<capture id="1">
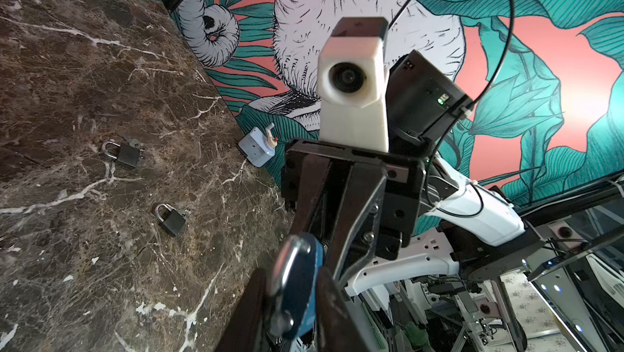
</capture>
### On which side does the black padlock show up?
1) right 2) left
2

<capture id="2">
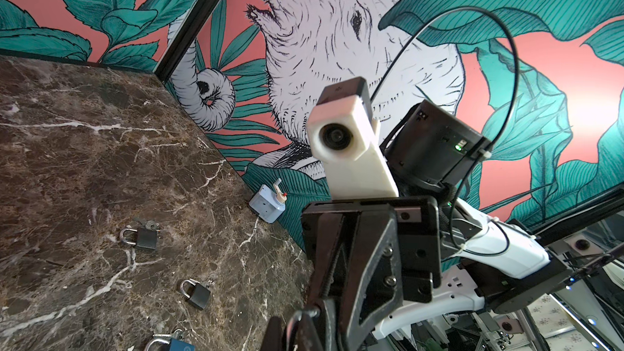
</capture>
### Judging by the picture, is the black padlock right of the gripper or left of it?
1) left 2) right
1

